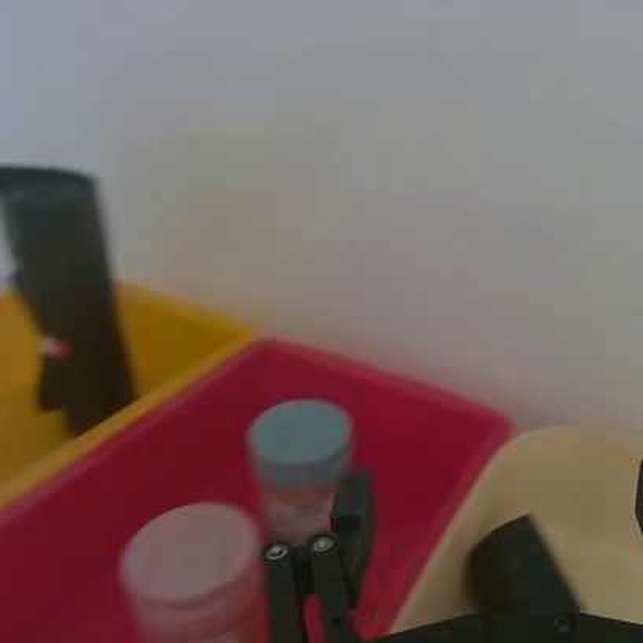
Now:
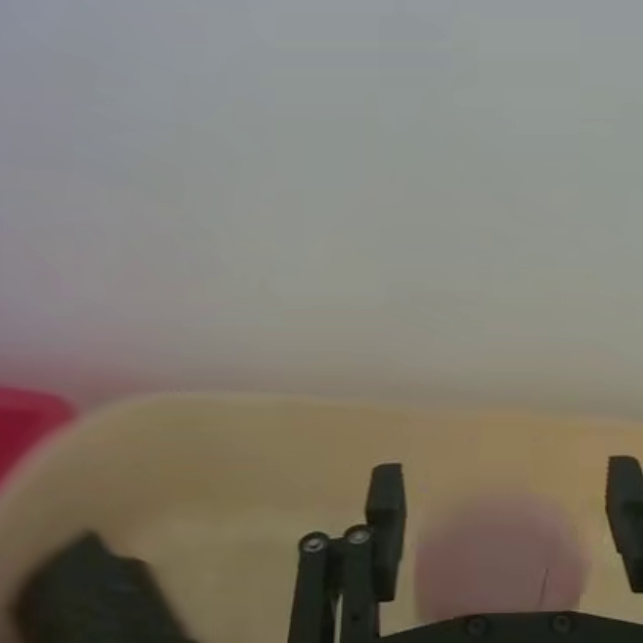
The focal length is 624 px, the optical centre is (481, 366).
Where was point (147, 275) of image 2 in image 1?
[581, 343]
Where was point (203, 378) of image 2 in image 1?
[588, 428]
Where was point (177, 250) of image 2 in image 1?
[613, 330]
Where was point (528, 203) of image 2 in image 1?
out of view
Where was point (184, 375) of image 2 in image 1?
[574, 423]
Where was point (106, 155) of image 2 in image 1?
[593, 257]
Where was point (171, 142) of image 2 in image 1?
out of view
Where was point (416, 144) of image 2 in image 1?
out of view
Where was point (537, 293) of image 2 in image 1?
out of view
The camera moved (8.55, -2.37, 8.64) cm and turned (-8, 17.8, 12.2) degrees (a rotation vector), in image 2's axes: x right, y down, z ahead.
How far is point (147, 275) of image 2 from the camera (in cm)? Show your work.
Match in image 1: (581, 343)
Lens distortion: small
With the camera's turn undone = (581, 343) rotated by (8, -17.8, -12.2) degrees = (370, 254)
Shift in x = 370 - 147 = 223 px
Pixels from centre = 370 - 481 = -111 px
Depth = (focal length * move right - pixels from centre * move ahead) / shift = (624 * 8.55 - (-111) * 8.64) / 223 = (5335.2 - (-959.04)) / 223 = 6294.24 / 223 = 28.2 cm
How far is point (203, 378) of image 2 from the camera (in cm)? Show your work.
Match in image 1: (588, 428)
Lens distortion: small
With the camera's turn undone = (588, 428) rotated by (8, -17.8, -12.2) degrees = (395, 337)
Shift in x = 395 - 203 = 192 px
Pixels from centre = 395 - 481 = -86 px
Depth = (focal length * move right - pixels from centre * move ahead) / shift = (624 * 8.55 - (-86) * 8.64) / 192 = (5335.2 - (-743.04)) / 192 = 6078.24 / 192 = 31.7 cm
